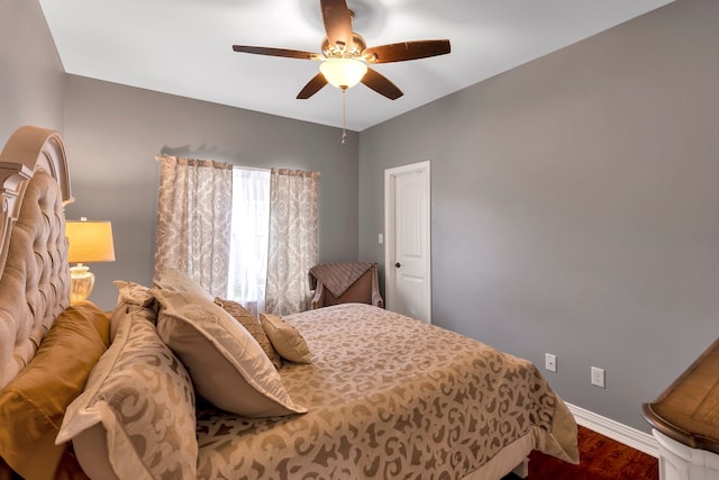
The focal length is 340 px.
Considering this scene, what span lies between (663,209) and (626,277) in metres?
0.46

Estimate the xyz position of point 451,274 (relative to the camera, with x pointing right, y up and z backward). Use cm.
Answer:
(91, -35, -333)

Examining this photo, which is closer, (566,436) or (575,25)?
(566,436)

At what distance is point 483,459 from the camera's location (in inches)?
59.3

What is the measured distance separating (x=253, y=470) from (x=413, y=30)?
8.41 ft

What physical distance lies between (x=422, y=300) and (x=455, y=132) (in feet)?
5.82

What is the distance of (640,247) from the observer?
2.12 metres

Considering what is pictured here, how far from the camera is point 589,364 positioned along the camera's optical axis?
7.72 ft

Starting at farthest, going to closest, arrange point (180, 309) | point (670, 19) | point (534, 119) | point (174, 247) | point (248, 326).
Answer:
1. point (174, 247)
2. point (534, 119)
3. point (670, 19)
4. point (248, 326)
5. point (180, 309)

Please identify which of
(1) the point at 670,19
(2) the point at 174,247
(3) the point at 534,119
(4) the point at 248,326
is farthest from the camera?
(2) the point at 174,247

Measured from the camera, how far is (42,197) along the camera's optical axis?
4.00ft

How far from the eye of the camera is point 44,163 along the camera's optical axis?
53.2 inches

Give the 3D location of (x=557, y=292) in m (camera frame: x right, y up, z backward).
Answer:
(1.49, -0.40, -2.52)

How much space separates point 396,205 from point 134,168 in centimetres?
273

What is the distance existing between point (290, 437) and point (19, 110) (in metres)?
2.02

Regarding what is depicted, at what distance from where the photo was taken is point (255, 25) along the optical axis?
7.26ft

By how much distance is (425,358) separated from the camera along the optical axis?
5.50 feet

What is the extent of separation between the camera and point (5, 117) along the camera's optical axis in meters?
1.45

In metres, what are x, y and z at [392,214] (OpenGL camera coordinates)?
(0.40, 0.31, -4.05)

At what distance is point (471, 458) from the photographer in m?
1.46

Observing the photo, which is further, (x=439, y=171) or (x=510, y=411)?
(x=439, y=171)

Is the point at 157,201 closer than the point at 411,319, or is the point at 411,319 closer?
the point at 411,319

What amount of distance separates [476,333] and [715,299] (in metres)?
1.62
